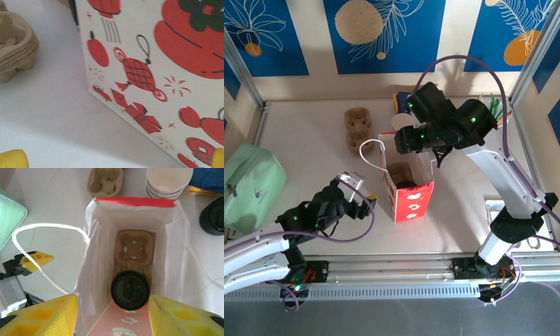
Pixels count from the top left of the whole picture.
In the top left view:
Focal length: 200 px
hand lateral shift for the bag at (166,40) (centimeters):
3.1 to the right
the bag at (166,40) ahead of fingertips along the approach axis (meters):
0.061
